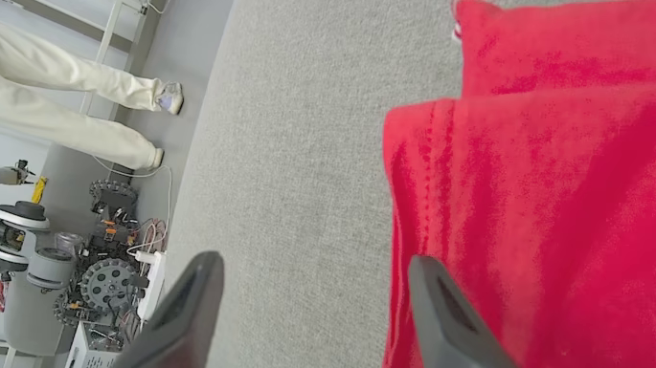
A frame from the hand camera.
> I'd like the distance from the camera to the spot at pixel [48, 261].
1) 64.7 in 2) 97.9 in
1
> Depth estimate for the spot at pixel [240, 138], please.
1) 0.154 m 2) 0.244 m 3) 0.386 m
3
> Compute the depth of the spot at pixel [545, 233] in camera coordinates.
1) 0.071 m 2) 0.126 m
2
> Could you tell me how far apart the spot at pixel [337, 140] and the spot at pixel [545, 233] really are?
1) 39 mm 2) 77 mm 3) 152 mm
3
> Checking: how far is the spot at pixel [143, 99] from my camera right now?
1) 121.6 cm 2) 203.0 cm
2
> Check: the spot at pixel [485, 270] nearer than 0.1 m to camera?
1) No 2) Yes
1
